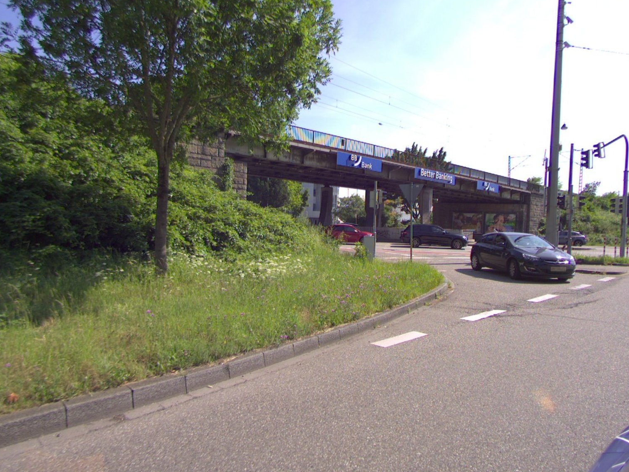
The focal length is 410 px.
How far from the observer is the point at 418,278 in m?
9.66

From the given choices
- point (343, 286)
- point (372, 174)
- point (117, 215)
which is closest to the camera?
point (343, 286)

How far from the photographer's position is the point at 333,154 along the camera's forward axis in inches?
1174

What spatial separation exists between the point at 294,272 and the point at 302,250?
3.31 metres

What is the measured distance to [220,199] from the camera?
1455cm

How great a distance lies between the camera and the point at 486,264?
15.5 m

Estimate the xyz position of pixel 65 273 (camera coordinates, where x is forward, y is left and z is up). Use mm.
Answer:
(7565, 4678, -674)

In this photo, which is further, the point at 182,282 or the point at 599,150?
the point at 599,150

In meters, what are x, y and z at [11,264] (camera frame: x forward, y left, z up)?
(7.25, 5.49, -0.50)

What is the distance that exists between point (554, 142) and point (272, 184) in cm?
4170

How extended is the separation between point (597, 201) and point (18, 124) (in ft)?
246

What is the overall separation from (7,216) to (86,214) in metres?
1.97

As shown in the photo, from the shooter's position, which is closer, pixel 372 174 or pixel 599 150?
pixel 599 150

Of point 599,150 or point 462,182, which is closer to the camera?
point 599,150

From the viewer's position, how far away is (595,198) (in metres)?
65.9

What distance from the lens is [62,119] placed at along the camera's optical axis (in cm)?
694

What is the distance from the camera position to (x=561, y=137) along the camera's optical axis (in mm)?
20957

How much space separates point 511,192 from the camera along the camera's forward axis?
169 ft

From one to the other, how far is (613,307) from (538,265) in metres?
4.12

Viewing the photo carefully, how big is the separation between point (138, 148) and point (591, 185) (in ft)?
242

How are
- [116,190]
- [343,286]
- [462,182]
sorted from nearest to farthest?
1. [343,286]
2. [116,190]
3. [462,182]

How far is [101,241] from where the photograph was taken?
31.1ft

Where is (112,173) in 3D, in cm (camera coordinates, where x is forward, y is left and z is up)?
(1197, 598, 177)
